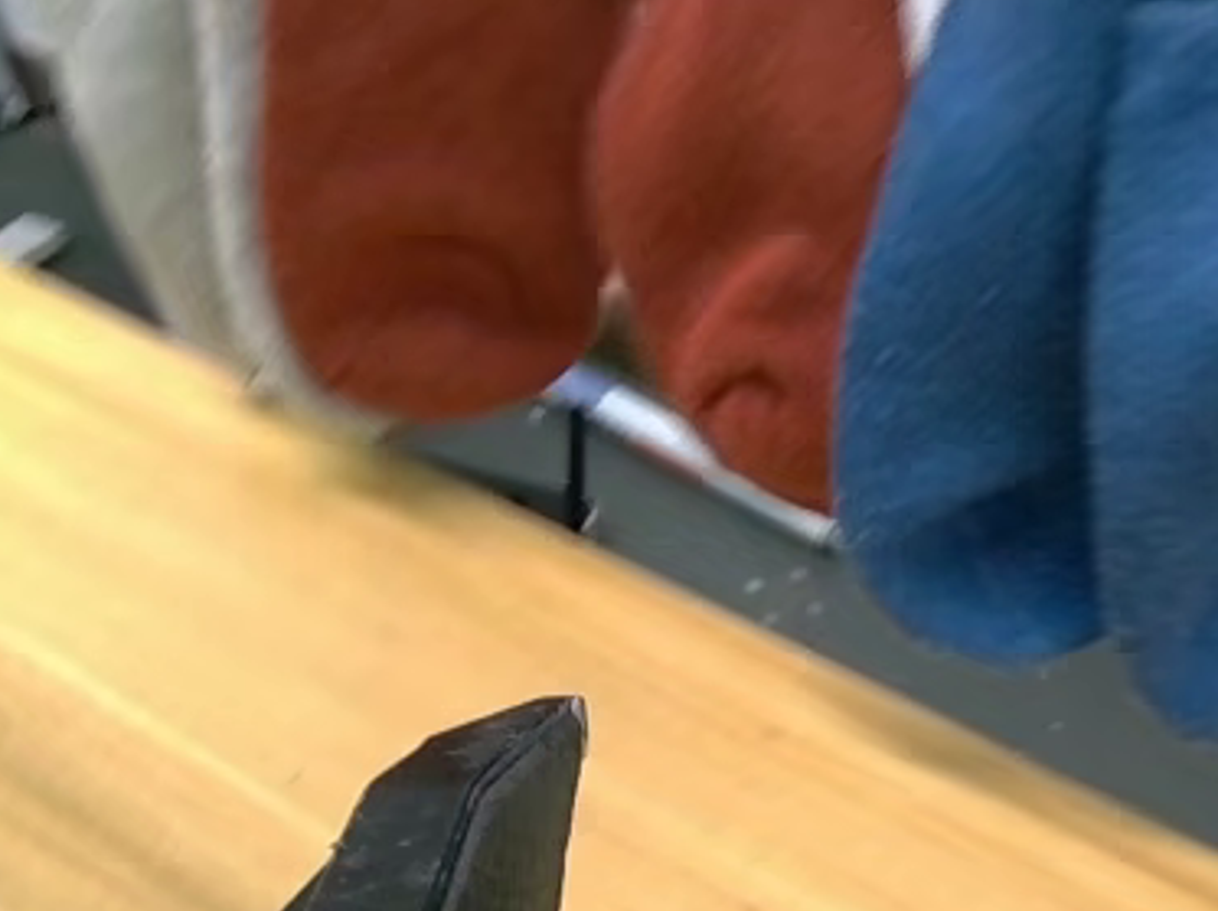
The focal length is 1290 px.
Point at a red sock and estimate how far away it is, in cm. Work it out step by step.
Pixel: (439, 21)
Edges: (262, 116), (589, 120)
Size in pixels = √((589 − 262)² + (120 − 116)²) = 327 px
Actual size ≈ 6.7 cm
Distance from the camera = focal length × actual size ÷ size in pixels = 1290 × 6.7 ÷ 327 = 26.4 cm
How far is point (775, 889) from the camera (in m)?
0.27
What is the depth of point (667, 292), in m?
0.27
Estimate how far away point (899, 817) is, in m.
0.28
